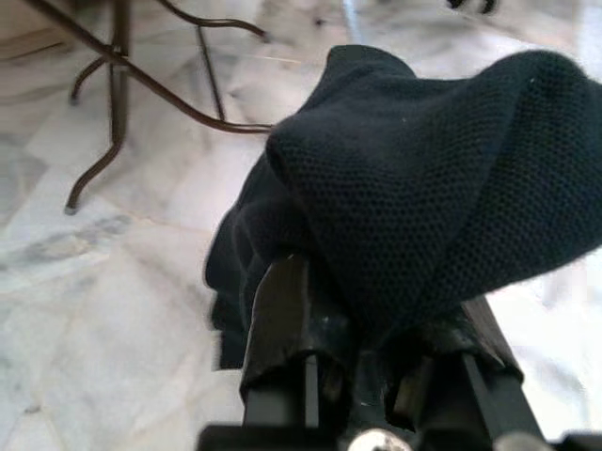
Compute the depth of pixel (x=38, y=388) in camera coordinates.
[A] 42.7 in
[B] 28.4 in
B
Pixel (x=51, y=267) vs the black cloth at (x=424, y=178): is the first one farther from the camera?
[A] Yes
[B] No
A
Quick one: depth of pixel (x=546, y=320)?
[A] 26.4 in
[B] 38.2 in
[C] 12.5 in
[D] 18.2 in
A
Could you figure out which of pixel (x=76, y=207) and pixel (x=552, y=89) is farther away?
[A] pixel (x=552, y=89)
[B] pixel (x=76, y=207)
B
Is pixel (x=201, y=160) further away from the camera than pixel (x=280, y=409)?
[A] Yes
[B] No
A
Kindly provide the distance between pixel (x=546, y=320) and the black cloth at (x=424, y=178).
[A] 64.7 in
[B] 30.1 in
B
